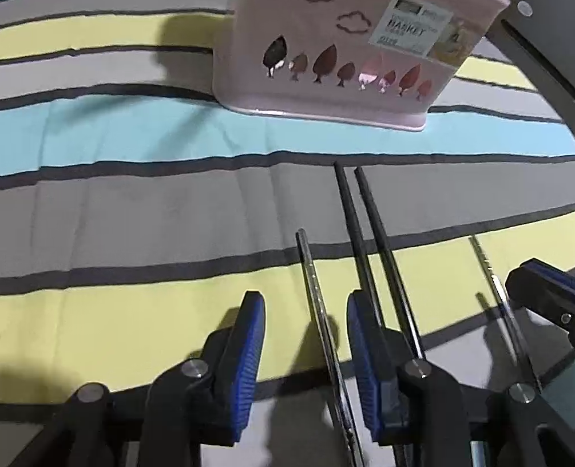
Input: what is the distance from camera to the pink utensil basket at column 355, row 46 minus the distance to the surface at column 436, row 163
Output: approx. -4.6 centimetres
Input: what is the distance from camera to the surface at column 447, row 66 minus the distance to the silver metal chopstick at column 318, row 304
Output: approx. 3.5 centimetres
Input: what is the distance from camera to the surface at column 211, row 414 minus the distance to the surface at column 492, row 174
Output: approx. -14.9 centimetres
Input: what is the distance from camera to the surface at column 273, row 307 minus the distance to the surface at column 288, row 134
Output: approx. -4.6 centimetres
